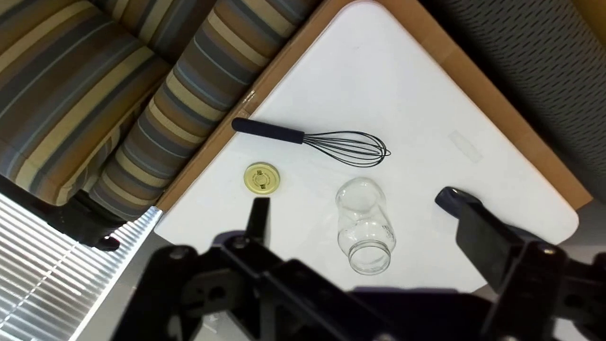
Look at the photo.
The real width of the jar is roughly 0.083 m.
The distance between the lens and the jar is 0.506 m.
